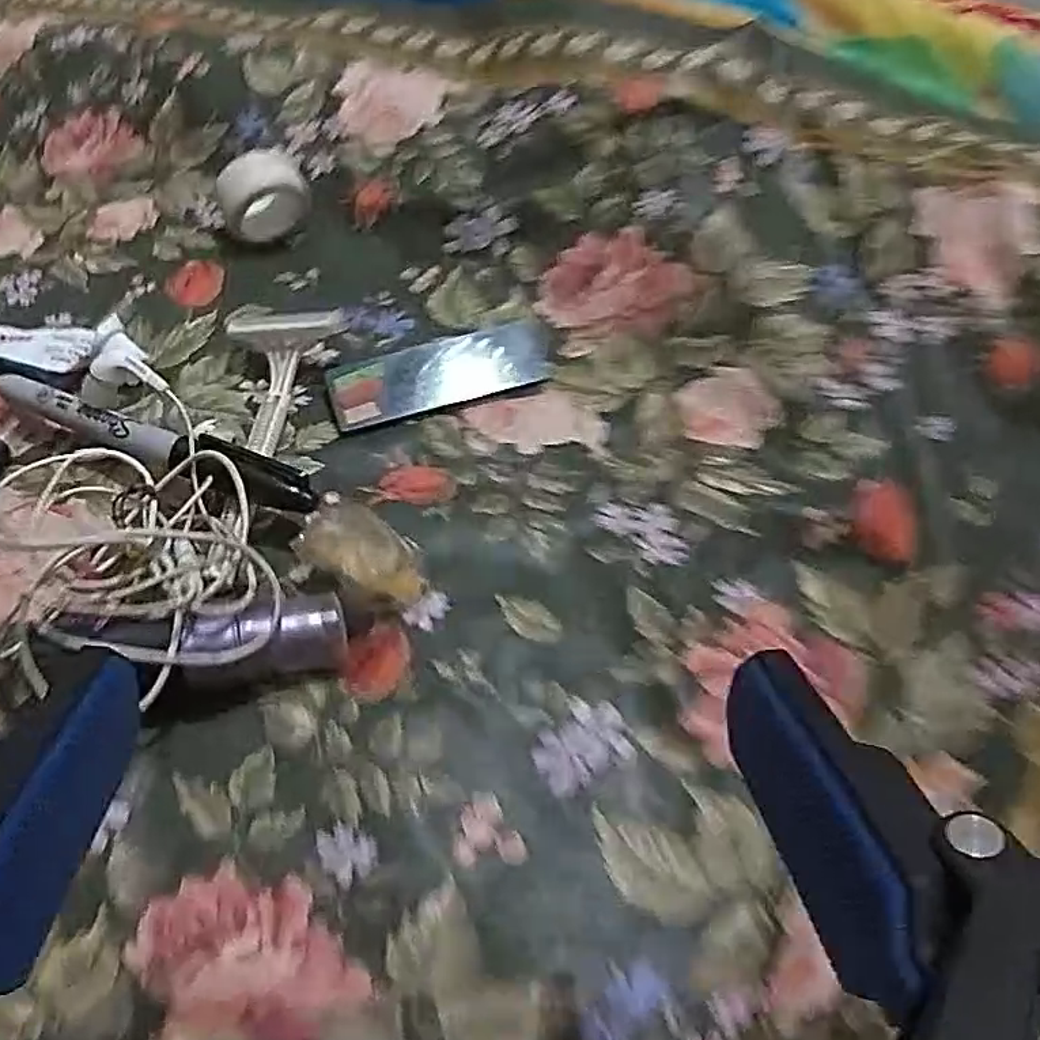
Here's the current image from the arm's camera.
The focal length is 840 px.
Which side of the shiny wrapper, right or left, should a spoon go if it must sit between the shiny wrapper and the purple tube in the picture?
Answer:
left
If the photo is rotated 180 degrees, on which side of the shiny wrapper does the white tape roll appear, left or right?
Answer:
right
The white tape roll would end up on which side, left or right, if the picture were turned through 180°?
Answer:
right
